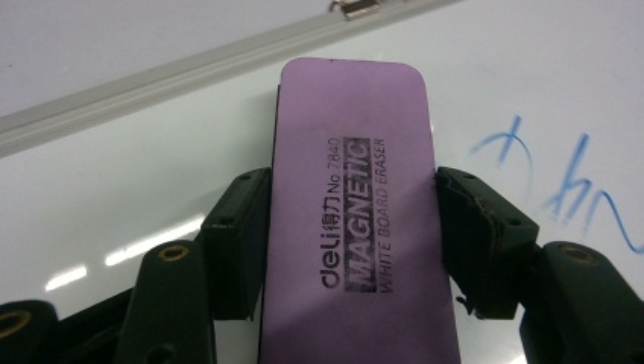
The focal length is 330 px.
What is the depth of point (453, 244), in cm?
8.0
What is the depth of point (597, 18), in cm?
17.4
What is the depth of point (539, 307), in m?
0.06
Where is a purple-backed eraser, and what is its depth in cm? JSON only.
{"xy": [359, 308], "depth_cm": 7.7}
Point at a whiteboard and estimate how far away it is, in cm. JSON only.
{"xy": [529, 64], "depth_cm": 15.9}
